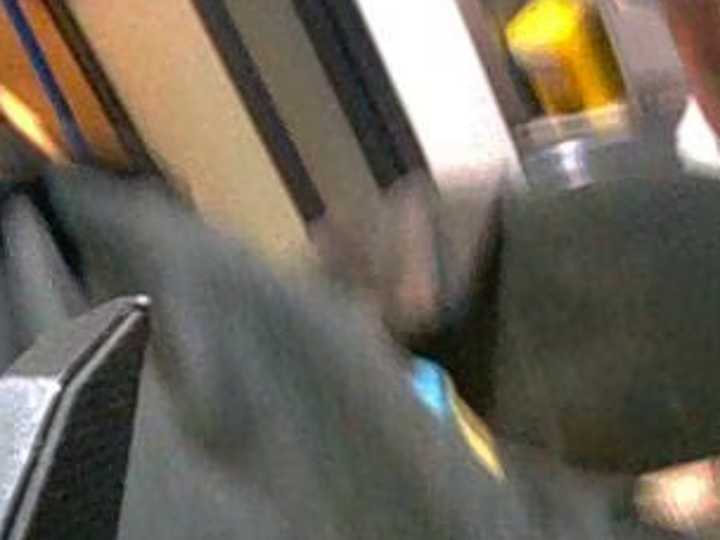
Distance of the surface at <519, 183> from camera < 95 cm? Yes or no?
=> Yes.
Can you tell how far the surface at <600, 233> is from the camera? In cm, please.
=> That's 45.5 cm.
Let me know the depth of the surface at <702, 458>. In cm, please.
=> 45.9 cm from the camera.
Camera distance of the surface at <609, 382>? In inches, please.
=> About 18.1 in from the camera.
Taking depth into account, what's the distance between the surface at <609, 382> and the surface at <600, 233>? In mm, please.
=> 71 mm or so.
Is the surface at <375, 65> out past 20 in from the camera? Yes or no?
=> Yes.
